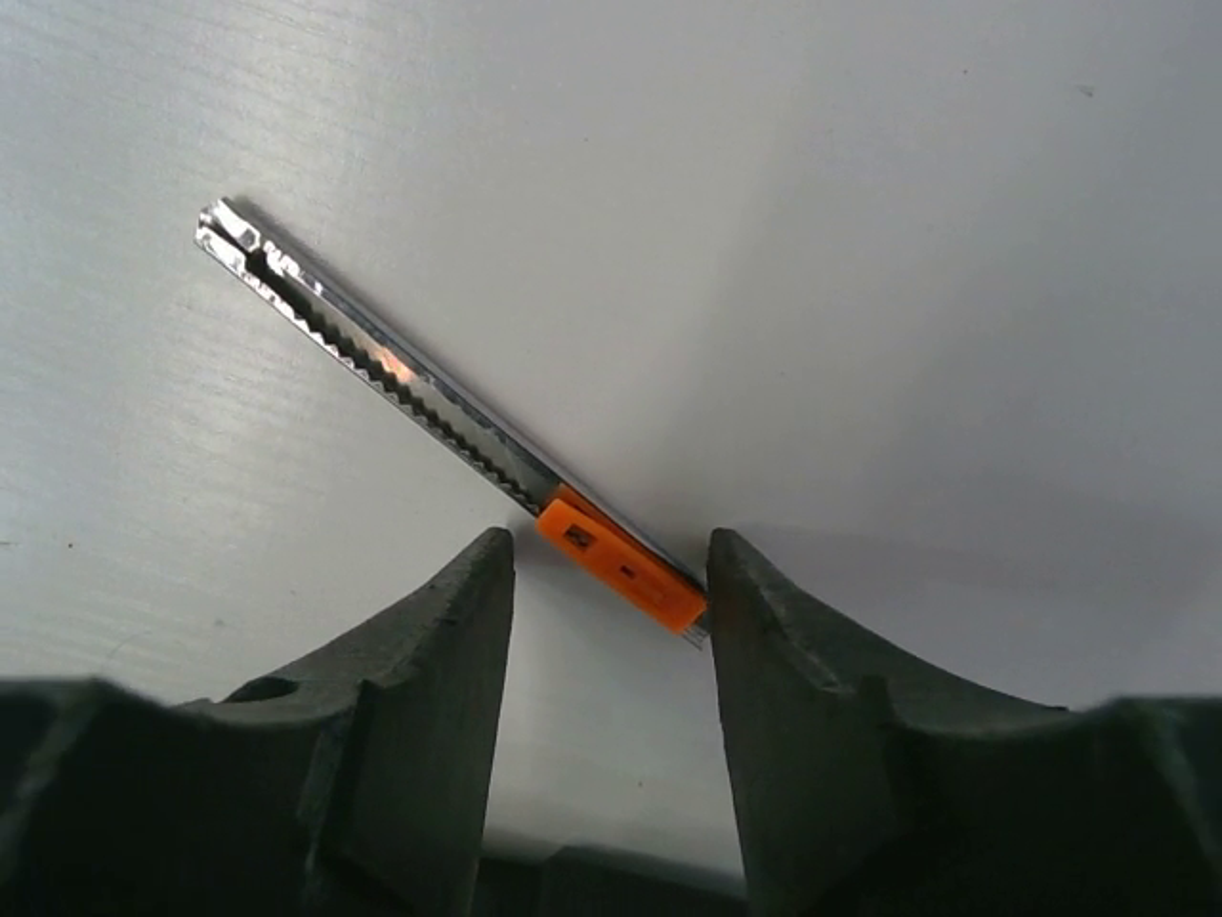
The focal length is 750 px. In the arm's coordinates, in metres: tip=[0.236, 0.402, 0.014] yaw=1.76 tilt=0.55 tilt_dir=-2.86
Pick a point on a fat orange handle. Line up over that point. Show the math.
Fat orange handle: pixel (569, 524)
Where the gripper would land: (607, 542)
Offset right in the picture ≈ -0.007 m
Offset up in the picture ≈ 0.005 m
Picture right, in the arm's axes = (cos(yaw), sin(yaw)) = (cos(1.76), sin(1.76)) = (-0.188, 0.982)
Picture up, in the arm's axes = (-sin(yaw), cos(yaw)) = (-0.982, -0.188)
Move = offset right × picture right + offset up × picture up = -0.007 × (-0.188, 0.982) + 0.005 × (-0.982, -0.188) = (-0.004, -0.008) m
Goal = tip + move = (0.236, 0.402) + (-0.004, -0.008) = (0.232, 0.394) m
Length of the move = √((-0.004)² + (-0.008)²) = 0.009 m
Lined up to begin with (within 0.02 m)? 0.009 < 0.02, so yes
